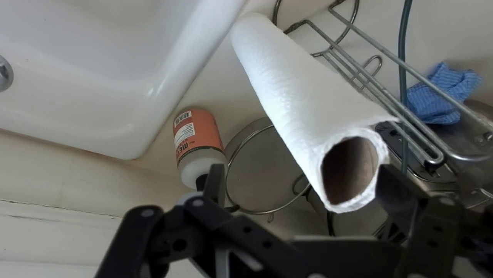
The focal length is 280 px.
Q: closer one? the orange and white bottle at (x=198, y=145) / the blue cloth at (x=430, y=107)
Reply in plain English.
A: Between the orange and white bottle at (x=198, y=145) and the blue cloth at (x=430, y=107), the one closer to the camera is the orange and white bottle.
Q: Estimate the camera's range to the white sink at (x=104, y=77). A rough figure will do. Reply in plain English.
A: Relative to the camera, the white sink at (x=104, y=77) sits at a depth of 364 mm.
